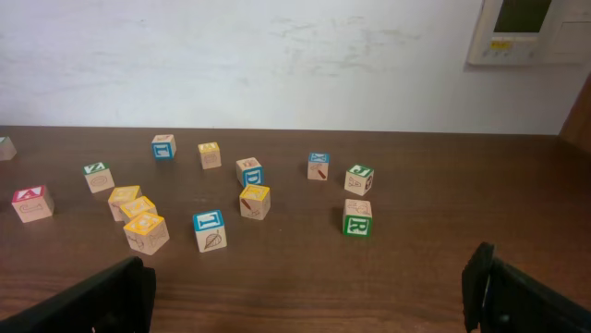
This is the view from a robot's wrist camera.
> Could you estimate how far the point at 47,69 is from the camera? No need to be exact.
567 mm
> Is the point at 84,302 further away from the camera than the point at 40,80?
no
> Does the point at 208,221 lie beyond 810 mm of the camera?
no
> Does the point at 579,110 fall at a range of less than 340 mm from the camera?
no
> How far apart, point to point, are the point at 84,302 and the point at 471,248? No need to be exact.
378 mm
